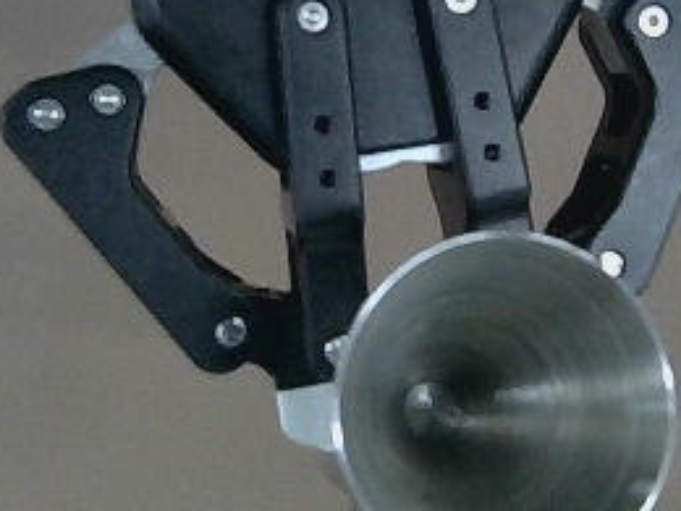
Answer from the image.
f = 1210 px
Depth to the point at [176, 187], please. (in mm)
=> 499mm.
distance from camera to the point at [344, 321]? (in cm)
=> 19.5cm.
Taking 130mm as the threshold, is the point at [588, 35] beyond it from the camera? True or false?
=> True.
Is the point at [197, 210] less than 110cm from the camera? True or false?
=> True.
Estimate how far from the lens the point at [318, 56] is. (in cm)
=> 18.6cm.
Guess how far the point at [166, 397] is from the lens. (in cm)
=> 47.2cm.
